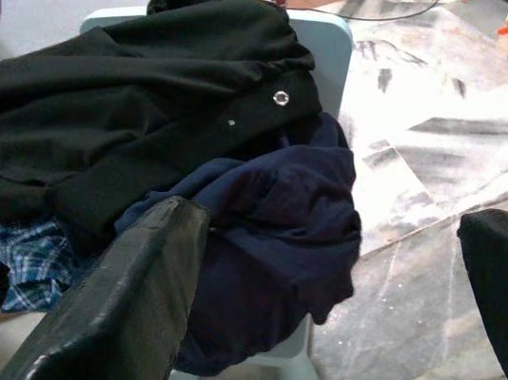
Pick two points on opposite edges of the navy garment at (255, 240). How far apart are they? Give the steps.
Actual size ≈ 17.0 cm
Endpoints: (218, 159), (295, 327)
Apparent size = sqrt((295 - 218)^2 + (327 - 159)^2) = 185 px
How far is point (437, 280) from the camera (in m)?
0.911
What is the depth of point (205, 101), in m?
0.333
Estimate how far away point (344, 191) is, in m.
0.372
